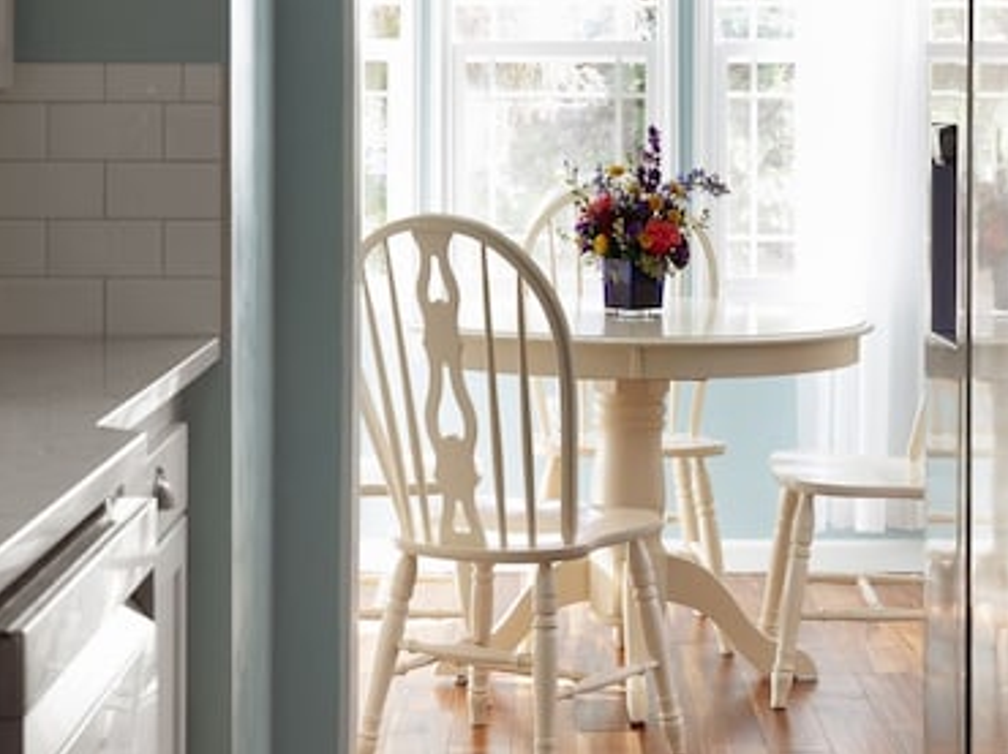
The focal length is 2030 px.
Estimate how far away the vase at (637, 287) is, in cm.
433.2
